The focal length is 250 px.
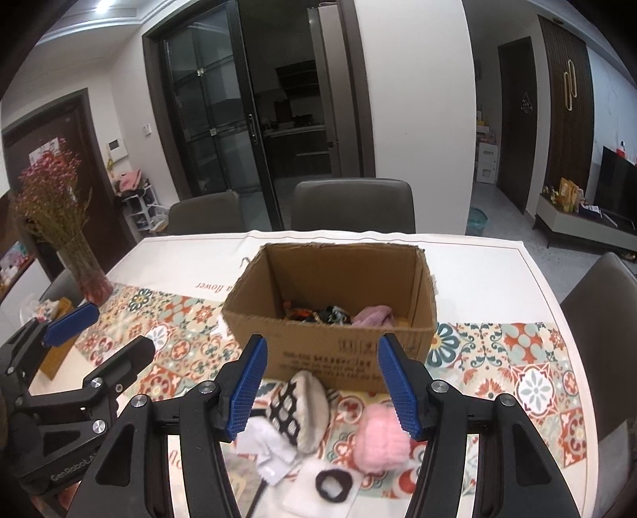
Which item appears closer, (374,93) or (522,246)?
(522,246)

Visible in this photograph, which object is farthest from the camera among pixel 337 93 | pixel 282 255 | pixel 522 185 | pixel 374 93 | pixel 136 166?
pixel 522 185

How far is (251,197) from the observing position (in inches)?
69.69

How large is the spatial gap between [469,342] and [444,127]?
1.21 m

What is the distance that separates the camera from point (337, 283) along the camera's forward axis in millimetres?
382

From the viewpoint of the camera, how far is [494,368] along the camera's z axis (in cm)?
29.7

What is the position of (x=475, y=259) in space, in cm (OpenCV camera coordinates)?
(36.2, -3.5, 50.2)

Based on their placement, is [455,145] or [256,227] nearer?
[455,145]

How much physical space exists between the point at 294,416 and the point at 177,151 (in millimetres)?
2082

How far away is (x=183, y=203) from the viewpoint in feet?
2.69

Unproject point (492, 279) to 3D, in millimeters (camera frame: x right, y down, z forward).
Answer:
(371, 10, 444)

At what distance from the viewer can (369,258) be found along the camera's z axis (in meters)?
0.34

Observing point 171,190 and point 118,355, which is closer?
point 118,355

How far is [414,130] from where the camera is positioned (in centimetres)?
109.4

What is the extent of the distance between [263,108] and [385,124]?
2844 millimetres

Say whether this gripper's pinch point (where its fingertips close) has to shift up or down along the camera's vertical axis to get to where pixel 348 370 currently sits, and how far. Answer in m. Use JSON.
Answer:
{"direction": "down", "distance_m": 0.076}

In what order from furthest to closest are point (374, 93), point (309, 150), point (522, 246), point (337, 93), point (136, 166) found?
point (309, 150)
point (136, 166)
point (337, 93)
point (374, 93)
point (522, 246)

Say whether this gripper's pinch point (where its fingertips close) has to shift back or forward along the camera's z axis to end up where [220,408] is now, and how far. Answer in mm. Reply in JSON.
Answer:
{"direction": "back", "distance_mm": 60}

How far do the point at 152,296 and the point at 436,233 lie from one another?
1530 mm

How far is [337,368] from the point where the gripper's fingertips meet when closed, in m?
0.17

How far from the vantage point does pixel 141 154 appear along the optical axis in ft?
4.95

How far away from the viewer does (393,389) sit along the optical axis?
9.2cm

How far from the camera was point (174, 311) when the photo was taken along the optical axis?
50.5cm

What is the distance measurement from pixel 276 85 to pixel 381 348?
3851mm

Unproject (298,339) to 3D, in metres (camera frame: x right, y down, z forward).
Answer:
(-0.025, 0.068, 0.252)

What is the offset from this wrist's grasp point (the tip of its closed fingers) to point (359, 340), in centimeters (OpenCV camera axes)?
(3.5, 2.7, 10.1)

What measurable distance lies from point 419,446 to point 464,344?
185 mm
